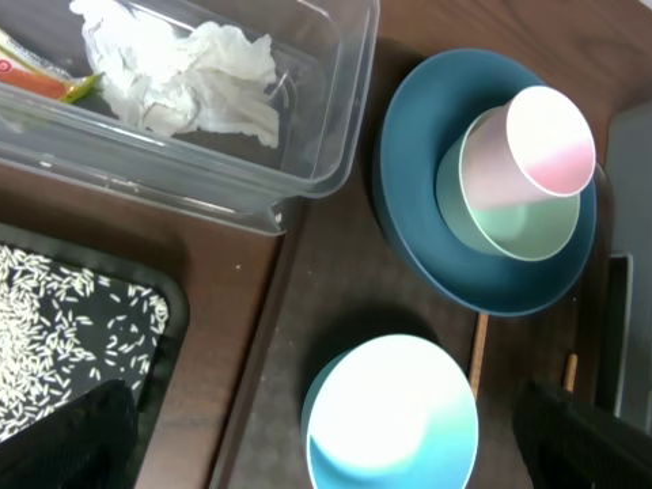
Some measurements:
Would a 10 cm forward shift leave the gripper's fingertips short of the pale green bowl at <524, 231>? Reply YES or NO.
YES.
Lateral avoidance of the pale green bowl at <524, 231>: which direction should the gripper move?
Left.
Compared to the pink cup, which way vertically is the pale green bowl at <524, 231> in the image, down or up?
Down.
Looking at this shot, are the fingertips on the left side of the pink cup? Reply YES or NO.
YES.
